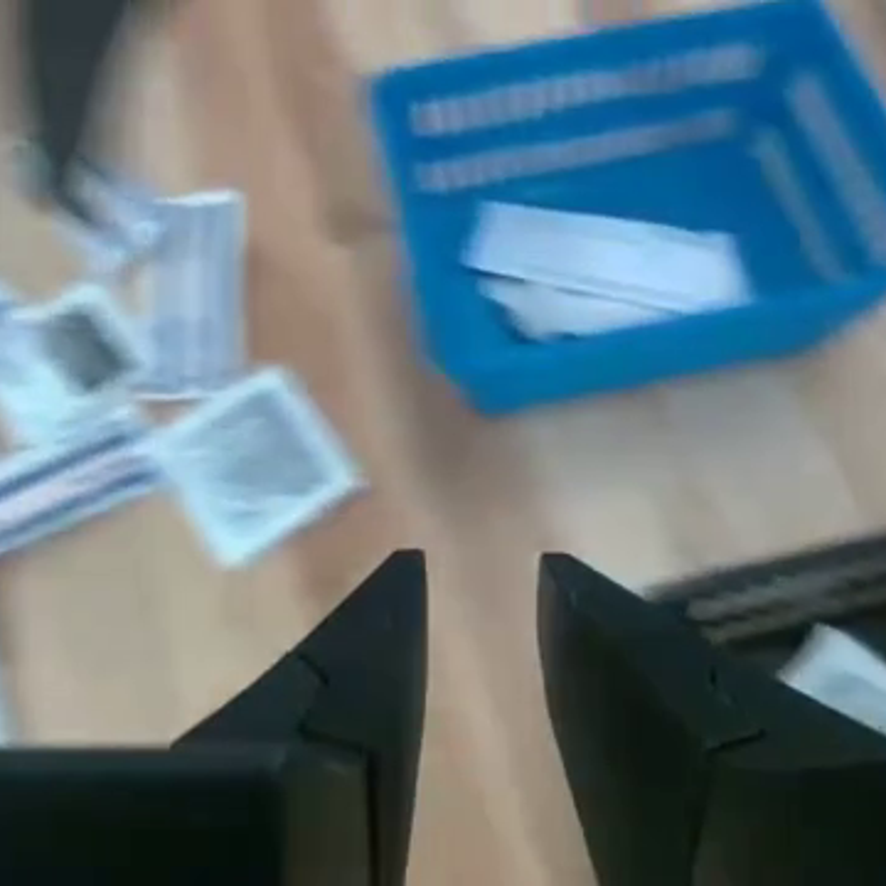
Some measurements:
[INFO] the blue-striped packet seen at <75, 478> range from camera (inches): 10.6
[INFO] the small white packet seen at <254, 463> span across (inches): 2.1
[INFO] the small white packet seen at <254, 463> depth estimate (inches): 10.6
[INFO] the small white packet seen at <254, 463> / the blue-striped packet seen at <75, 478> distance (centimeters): 6.2
